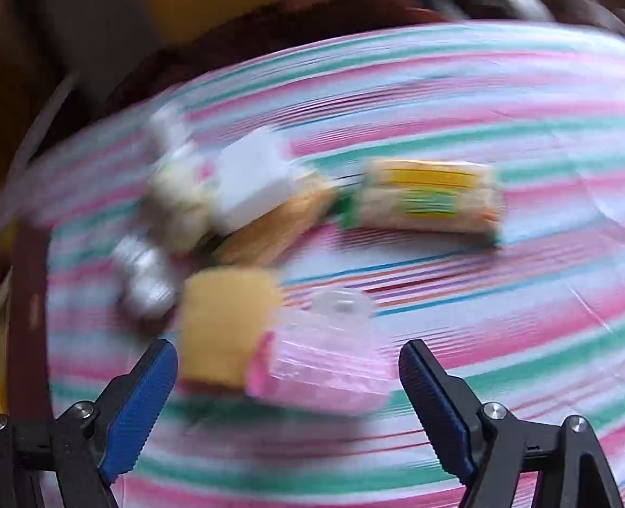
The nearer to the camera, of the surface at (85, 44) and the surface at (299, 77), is the surface at (299, 77).
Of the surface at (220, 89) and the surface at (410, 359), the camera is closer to the surface at (410, 359).
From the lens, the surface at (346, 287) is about 20.7 centimeters away.
